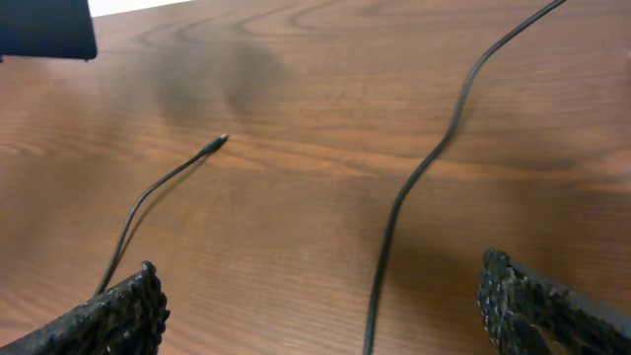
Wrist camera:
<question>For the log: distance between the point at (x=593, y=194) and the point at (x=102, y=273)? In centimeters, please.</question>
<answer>40.6 centimeters</answer>
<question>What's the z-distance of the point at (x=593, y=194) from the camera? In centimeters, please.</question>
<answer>21.8 centimeters</answer>
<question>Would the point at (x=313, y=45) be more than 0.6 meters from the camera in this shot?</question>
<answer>nope</answer>
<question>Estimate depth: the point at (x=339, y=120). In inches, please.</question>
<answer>12.5 inches</answer>
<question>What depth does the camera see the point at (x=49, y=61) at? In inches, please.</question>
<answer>23.6 inches</answer>
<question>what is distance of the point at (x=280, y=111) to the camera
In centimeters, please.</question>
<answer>34.8 centimeters</answer>
